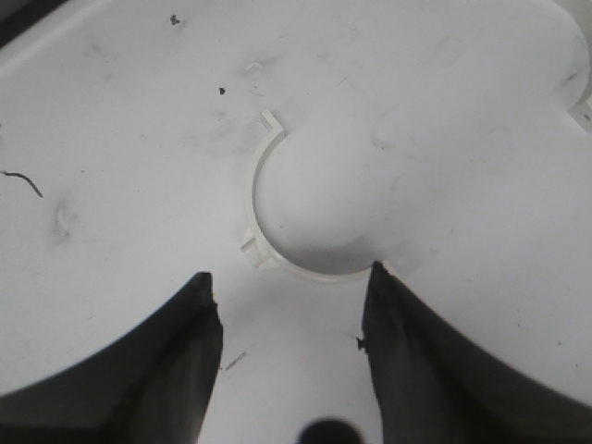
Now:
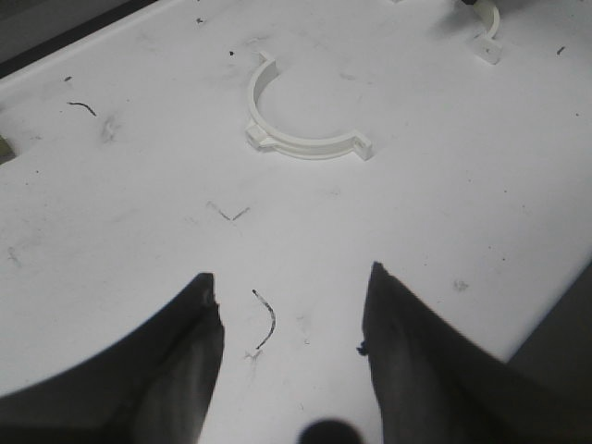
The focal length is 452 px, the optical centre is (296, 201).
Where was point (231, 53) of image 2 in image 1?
[222, 90]
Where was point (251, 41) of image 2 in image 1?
[249, 66]
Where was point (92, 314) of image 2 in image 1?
out of view
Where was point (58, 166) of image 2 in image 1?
[4, 278]
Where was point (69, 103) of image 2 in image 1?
[4, 172]
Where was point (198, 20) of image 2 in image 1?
[173, 20]
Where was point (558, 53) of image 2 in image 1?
out of view
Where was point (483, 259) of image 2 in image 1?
out of view
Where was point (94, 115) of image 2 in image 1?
[40, 195]
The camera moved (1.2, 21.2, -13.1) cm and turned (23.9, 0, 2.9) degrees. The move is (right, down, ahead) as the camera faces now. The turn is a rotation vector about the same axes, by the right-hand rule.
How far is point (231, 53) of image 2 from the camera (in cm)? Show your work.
Match in image 1: (222, 90)
Lens distortion: small
Corrected for the turn = (222, 90) rotated by (-23.9, 0, -2.9) degrees = (222, 285)
Shift in y = 285 - 53 = 232 px
Pixels from centre = 285 - 201 = 84 px
Depth = (focal length · move down - pixels from centre · move ahead) / shift = (452 · 21.2 - 84 · (-13.1)) / 232 = (9582.4 - (-1100.4)) / 232 = 10682.8 / 232 = 46.0 cm
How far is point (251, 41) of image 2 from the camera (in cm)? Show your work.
Match in image 1: (249, 66)
Lens distortion: small
Corrected for the turn = (249, 66) rotated by (-23.9, 0, -2.9) degrees = (249, 261)
Shift in y = 261 - 41 = 220 px
Pixels from centre = 261 - 201 = 60 px
Depth = (focal length · move down - pixels from centre · move ahead) / shift = (452 · 21.2 - 60 · (-13.1)) / 220 = (9582.4 - (-786)) / 220 = 10368.4 / 220 = 47.1 cm
